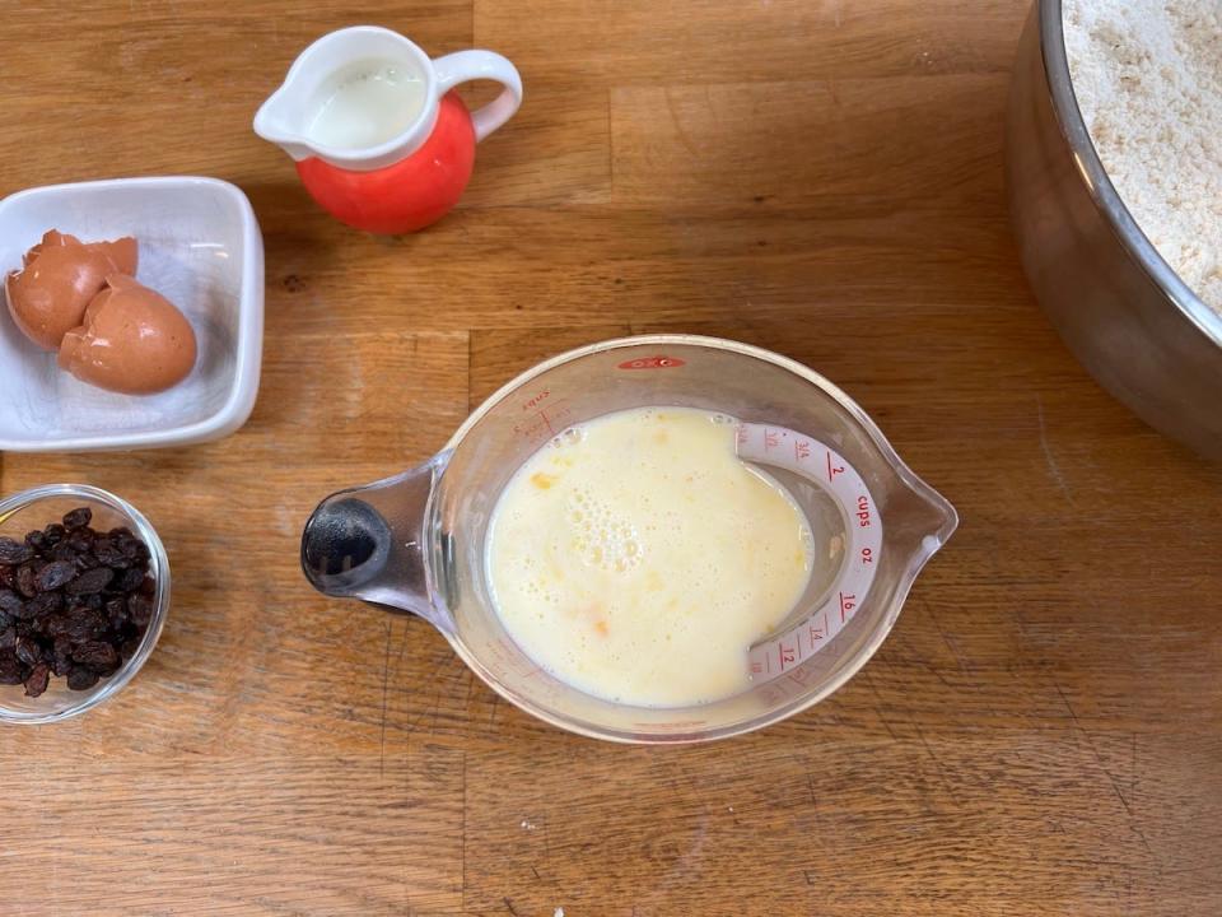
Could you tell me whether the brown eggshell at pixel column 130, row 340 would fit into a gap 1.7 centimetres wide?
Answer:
no
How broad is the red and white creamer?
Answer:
approximately 8.0 centimetres
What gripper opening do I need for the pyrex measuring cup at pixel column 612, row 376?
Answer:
approximately 11.2 centimetres
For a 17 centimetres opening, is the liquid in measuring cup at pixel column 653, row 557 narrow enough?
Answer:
yes
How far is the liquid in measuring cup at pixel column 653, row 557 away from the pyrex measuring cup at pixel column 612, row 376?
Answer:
approximately 5.4 centimetres
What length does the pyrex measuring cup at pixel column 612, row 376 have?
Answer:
approximately 18.4 centimetres
